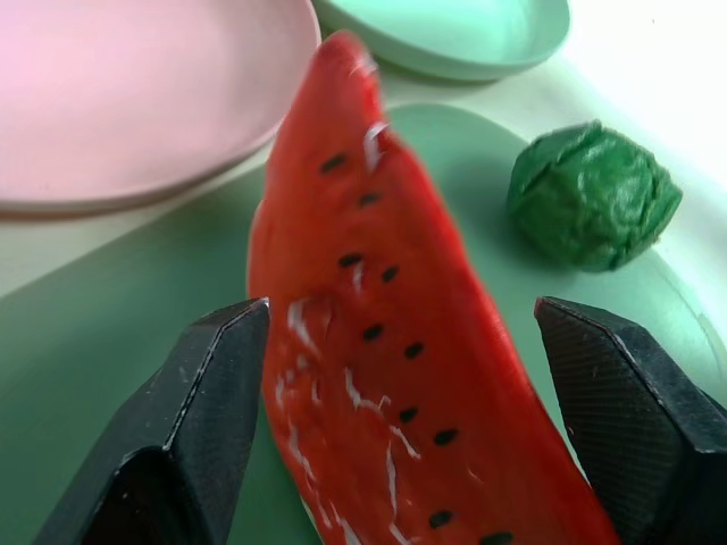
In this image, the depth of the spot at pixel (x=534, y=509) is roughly seven centimetres.
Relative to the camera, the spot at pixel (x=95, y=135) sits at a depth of sixteen centimetres.
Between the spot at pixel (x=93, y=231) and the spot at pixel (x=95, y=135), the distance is four centimetres.
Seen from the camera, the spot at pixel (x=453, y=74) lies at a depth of twenty-three centimetres.
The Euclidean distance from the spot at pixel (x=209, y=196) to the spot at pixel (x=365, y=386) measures ten centimetres.
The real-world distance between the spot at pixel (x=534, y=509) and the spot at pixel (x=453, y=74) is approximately twenty-two centimetres.
